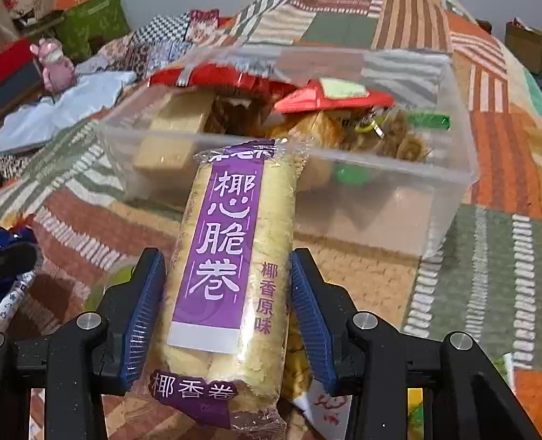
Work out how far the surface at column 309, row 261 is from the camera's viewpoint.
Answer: 111 millimetres
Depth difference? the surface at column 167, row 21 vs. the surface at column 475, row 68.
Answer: 567 millimetres
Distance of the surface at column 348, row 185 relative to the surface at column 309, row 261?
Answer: 81 millimetres
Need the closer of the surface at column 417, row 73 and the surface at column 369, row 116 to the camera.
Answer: The surface at column 369, row 116
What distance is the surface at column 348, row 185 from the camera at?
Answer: 180 millimetres
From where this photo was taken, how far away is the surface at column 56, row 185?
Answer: 288 millimetres
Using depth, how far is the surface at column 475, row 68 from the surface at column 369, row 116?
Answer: 295 millimetres
